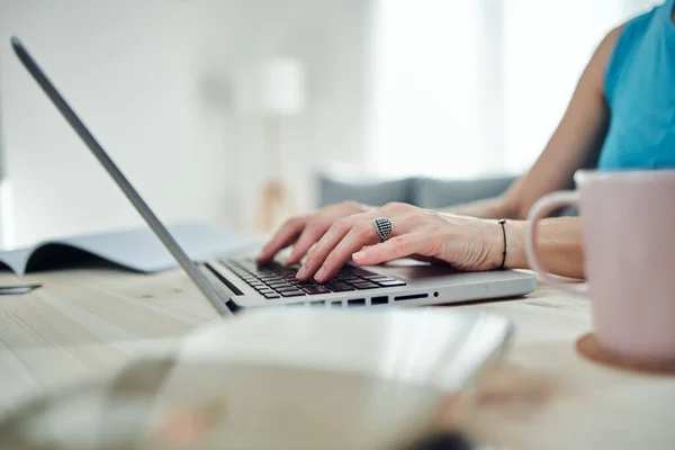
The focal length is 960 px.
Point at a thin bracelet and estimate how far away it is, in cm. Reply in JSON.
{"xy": [504, 233], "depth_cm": 79.3}
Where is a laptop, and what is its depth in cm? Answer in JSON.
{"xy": [281, 280], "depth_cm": 77.3}
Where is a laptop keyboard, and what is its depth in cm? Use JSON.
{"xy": [293, 287], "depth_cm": 74.2}
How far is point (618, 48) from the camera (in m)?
1.040
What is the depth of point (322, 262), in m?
0.768
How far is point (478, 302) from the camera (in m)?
0.736
